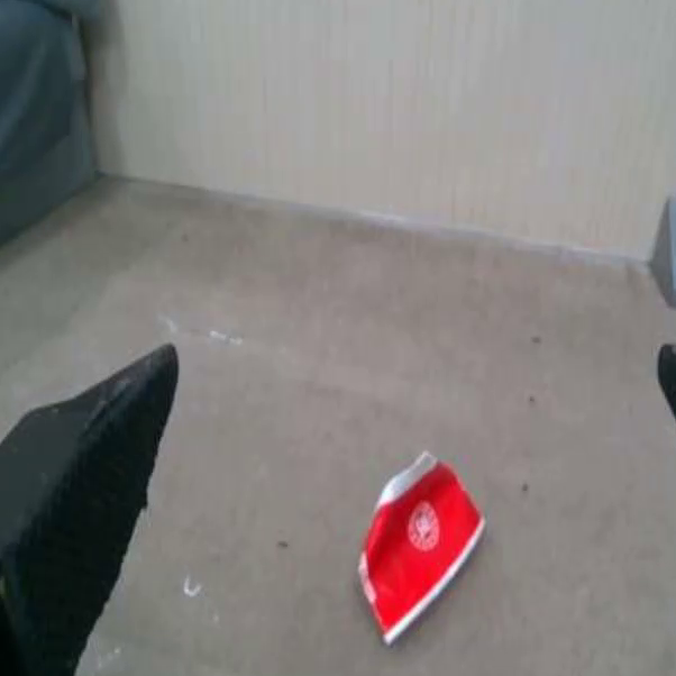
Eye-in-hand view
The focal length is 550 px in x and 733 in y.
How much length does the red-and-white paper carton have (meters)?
approx. 0.144 meters
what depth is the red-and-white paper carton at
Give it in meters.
approx. 0.569 meters
